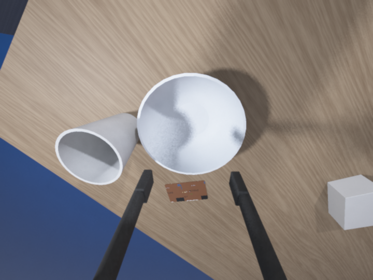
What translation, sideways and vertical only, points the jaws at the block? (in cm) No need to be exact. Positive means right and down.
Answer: [+27, +12]
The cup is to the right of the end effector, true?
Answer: no
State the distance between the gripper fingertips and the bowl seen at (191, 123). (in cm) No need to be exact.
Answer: 13
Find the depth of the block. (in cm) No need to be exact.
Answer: 24
